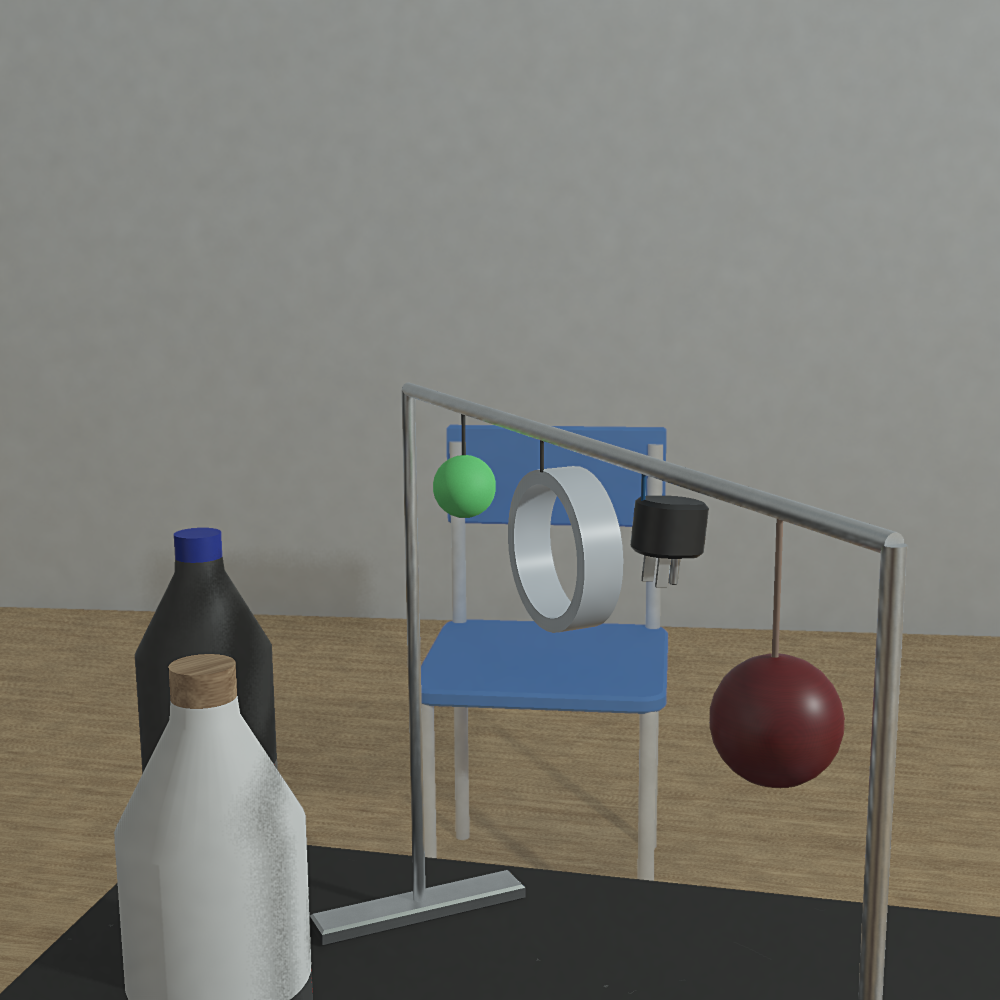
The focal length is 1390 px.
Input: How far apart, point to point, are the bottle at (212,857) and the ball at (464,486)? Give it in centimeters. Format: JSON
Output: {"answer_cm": 31.4}
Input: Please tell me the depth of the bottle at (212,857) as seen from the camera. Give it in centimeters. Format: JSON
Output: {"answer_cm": 61.1}
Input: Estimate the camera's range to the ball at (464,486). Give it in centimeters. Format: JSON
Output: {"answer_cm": 85.7}
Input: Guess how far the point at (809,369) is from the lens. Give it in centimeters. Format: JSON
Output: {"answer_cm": 402.2}
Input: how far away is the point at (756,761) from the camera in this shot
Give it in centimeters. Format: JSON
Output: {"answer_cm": 57.1}
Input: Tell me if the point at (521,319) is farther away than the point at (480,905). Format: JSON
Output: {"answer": true}
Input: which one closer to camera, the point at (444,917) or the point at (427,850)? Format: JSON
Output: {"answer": "point at (444,917)"}
